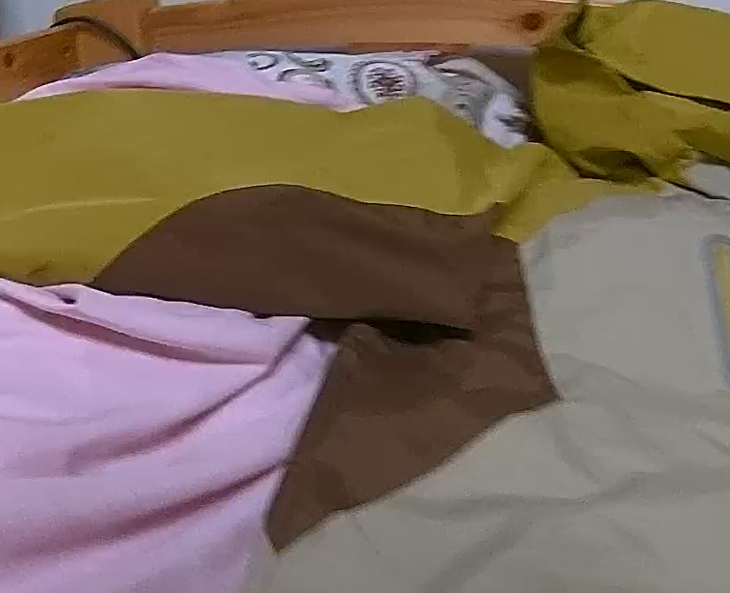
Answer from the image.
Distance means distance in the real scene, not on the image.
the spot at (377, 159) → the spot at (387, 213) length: 6.8cm
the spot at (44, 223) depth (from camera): 34.5cm
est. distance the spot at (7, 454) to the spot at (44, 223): 13.8cm
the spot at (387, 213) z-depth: 42.3cm
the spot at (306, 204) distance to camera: 40.1cm
